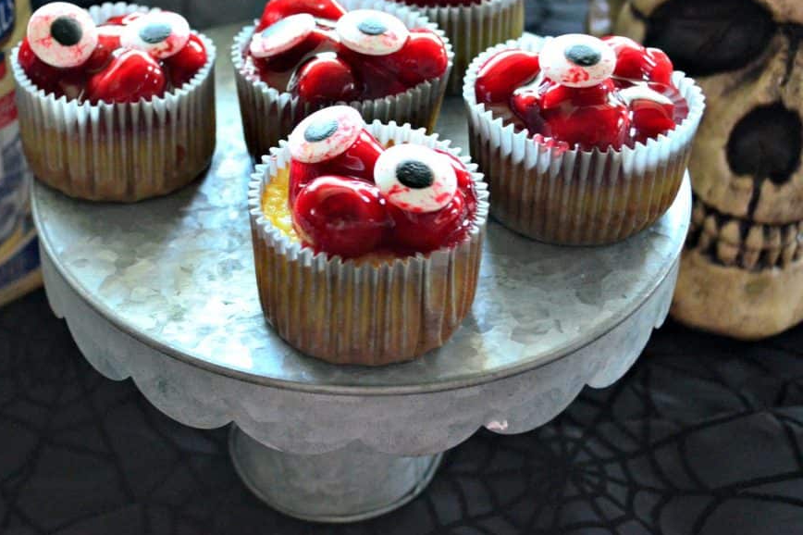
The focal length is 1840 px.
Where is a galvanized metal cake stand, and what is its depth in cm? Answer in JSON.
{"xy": [309, 405], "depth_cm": 54.6}
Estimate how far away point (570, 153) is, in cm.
56.7
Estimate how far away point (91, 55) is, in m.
0.601
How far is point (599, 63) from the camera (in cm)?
56.4
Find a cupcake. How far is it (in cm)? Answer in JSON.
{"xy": [364, 239], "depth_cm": 53.0}
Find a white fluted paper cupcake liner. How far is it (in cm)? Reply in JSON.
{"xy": [364, 285], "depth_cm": 53.2}
